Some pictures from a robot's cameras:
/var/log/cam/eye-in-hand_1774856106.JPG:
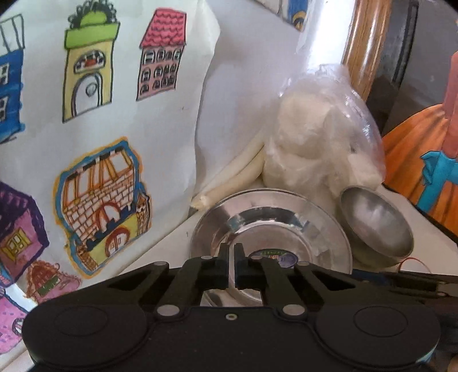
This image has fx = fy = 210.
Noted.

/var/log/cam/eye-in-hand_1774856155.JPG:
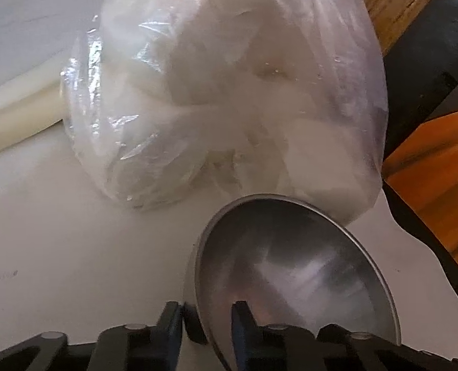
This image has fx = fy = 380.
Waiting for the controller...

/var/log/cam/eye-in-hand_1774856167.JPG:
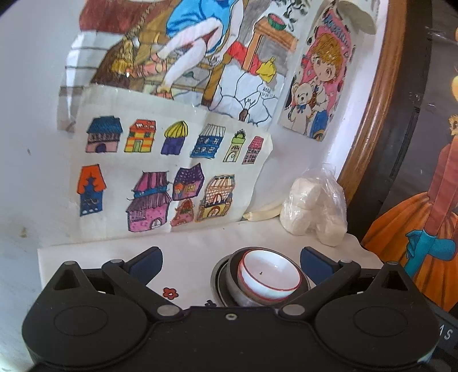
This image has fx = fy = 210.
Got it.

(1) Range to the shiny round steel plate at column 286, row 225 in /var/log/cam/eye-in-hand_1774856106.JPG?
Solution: 0.22 m.
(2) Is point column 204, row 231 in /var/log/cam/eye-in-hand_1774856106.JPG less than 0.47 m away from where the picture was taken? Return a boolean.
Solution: True
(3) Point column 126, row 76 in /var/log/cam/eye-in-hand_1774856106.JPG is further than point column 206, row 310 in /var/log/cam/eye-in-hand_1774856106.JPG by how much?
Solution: 0.04 m.
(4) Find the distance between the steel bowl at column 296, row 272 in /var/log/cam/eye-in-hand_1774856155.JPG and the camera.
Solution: 0.20 m.
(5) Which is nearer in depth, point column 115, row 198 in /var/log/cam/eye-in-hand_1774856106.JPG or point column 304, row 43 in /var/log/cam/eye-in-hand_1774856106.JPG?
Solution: Point column 115, row 198 in /var/log/cam/eye-in-hand_1774856106.JPG.
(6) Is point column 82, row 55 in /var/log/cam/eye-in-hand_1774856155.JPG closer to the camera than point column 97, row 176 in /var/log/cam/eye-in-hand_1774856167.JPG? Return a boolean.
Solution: True
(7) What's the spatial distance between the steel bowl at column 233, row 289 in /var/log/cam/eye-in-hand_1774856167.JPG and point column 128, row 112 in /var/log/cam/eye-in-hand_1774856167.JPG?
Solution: 0.26 m.
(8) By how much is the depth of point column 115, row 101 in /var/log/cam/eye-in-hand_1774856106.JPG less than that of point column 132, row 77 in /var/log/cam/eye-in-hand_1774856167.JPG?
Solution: 0.11 m.
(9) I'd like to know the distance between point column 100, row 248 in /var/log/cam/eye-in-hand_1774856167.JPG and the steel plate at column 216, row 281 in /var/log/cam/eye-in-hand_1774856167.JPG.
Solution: 0.18 m.
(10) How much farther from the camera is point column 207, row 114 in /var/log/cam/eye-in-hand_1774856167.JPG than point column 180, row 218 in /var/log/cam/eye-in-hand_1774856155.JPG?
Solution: 0.07 m.
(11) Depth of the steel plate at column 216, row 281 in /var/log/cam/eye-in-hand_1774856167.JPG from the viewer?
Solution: 0.28 m.
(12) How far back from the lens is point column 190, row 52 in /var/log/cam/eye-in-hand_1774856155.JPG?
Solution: 0.15 m.
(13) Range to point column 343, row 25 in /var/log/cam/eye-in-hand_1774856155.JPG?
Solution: 0.16 m.
